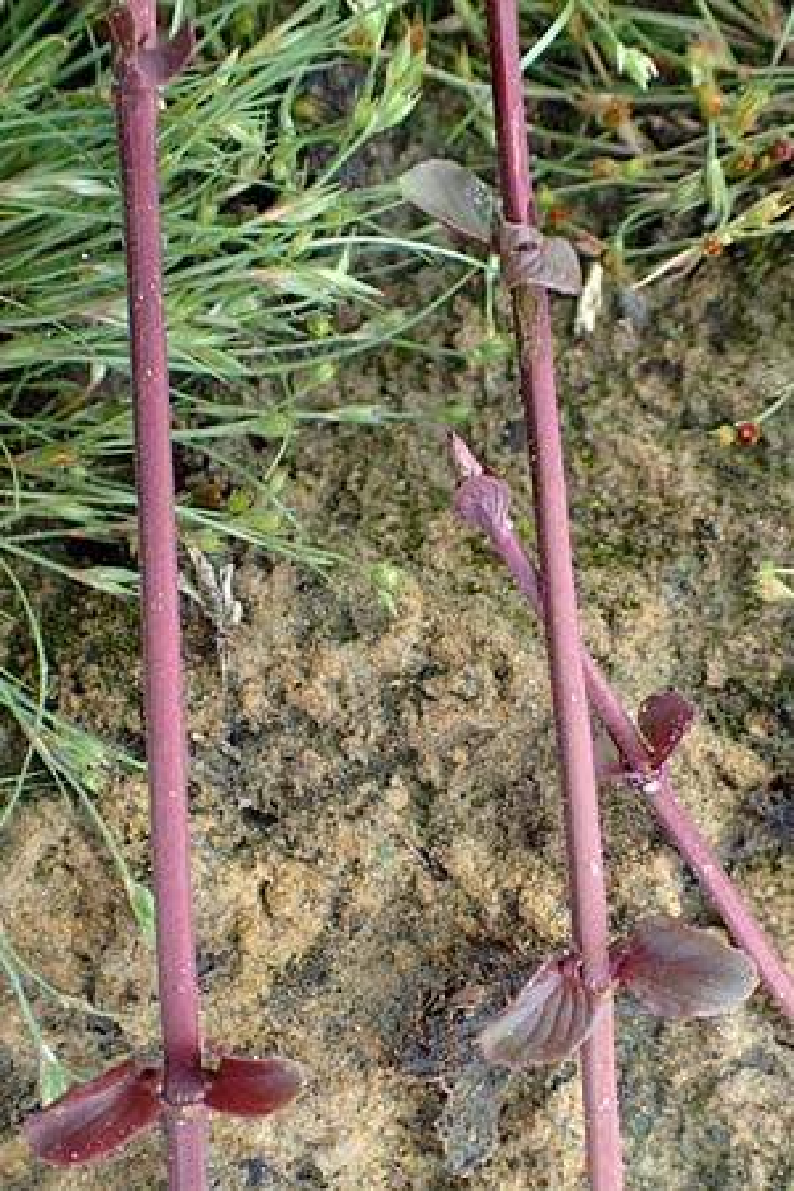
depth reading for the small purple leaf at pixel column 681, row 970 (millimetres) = 262
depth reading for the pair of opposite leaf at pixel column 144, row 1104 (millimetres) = 251
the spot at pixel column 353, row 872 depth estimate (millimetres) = 304
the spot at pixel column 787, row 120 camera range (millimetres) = 340
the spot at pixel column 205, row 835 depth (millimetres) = 304
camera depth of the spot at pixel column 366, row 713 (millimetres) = 309
